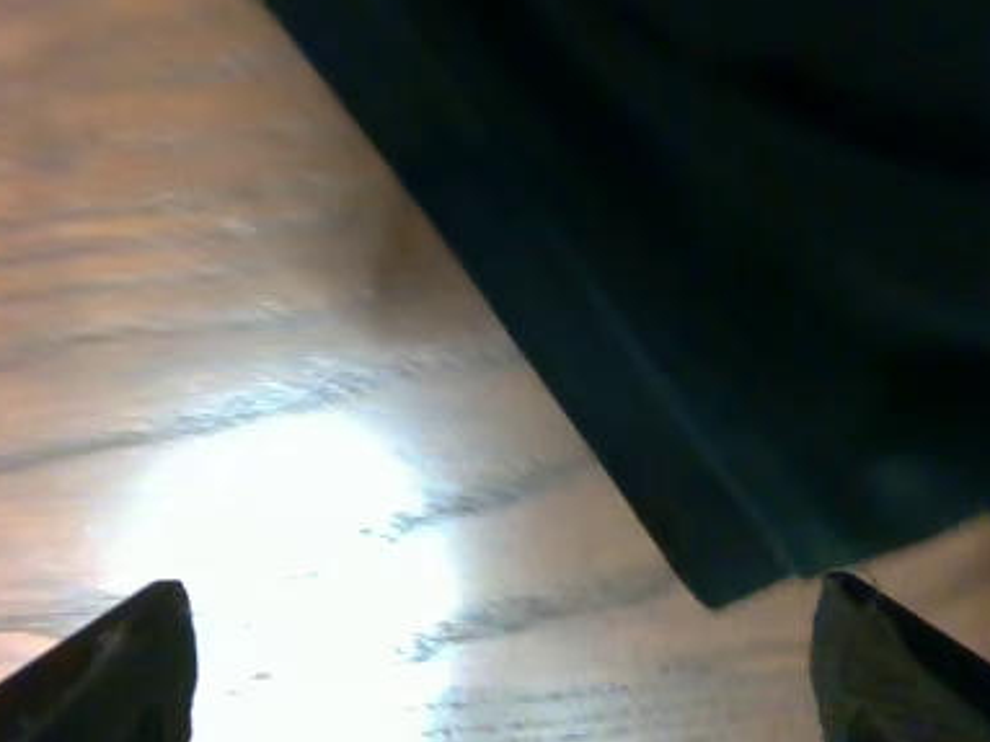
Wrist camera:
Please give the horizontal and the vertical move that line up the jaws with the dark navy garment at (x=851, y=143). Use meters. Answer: right by 0.054 m / up by 0.045 m
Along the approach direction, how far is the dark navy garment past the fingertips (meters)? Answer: 0.056 m
